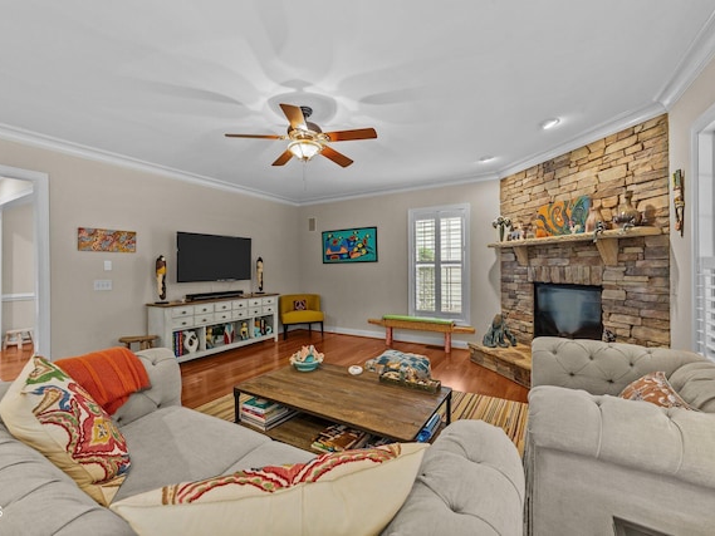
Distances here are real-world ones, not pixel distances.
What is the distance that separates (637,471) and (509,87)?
233cm

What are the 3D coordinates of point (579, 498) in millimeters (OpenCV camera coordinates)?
(731, 759, 1045)

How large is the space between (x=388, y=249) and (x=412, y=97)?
3.07 metres

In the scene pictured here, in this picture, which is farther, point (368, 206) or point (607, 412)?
point (368, 206)

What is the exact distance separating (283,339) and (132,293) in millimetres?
2263

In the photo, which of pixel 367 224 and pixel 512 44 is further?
pixel 367 224

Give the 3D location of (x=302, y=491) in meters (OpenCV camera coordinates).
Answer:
(-0.11, 0.43, 0.62)

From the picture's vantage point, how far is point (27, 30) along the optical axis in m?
1.76

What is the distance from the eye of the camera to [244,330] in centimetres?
488

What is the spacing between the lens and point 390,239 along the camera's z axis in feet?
17.4

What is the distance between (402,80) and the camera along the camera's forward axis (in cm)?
219

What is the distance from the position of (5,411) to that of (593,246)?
13.2 feet

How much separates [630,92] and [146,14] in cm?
314

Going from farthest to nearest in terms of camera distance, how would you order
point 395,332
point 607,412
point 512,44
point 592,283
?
point 395,332 → point 592,283 → point 512,44 → point 607,412

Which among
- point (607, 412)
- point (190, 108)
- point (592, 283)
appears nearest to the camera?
point (607, 412)

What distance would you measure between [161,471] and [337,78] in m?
2.33

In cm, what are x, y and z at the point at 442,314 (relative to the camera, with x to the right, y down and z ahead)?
(130, 70, 486)

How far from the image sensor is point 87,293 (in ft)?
11.6

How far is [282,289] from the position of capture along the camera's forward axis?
5.90 m

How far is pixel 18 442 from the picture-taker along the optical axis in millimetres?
1013

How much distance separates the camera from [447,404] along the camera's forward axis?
2.11 m

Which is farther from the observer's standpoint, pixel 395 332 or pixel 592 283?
pixel 395 332

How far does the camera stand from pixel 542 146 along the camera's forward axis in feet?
11.2
